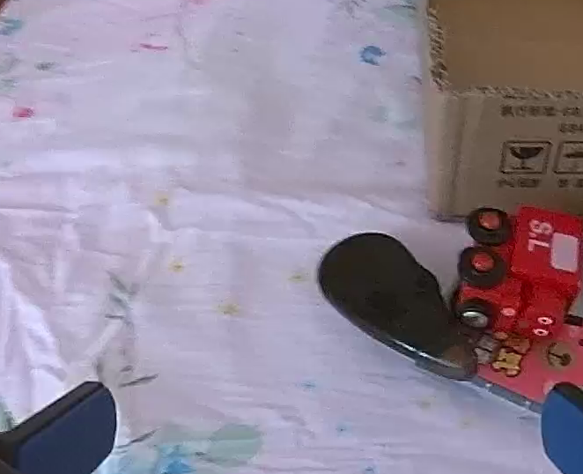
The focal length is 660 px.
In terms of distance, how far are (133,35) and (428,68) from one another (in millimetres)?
237

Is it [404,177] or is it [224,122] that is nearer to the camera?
[404,177]

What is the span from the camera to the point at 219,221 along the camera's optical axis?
308 mm

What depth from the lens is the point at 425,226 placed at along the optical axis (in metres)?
0.296

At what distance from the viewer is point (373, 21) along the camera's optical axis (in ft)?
1.351

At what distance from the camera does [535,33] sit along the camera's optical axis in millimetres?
370

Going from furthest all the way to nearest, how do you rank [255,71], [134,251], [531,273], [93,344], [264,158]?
1. [255,71]
2. [264,158]
3. [134,251]
4. [93,344]
5. [531,273]

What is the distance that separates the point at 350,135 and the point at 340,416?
0.513 feet

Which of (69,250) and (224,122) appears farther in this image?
(224,122)

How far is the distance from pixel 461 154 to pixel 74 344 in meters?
0.182

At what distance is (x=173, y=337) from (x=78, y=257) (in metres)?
0.068

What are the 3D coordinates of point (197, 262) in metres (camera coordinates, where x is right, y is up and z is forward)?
(-0.042, -0.012, 0.294)

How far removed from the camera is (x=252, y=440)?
0.784 ft

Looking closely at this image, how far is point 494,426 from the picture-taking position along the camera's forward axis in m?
0.233

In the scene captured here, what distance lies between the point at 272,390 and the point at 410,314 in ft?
0.202

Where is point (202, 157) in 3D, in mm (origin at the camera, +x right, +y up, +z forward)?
(-46, 41, 335)

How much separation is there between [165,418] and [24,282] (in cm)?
10.3

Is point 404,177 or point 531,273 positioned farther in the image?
point 404,177

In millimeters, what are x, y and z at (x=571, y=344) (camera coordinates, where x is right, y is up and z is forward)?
(110, -43, 240)

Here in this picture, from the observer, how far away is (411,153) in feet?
1.080

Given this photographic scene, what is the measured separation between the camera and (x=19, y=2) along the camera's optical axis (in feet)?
1.590

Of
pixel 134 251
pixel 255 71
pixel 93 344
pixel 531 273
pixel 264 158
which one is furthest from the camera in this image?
pixel 255 71

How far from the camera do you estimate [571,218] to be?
0.246 metres
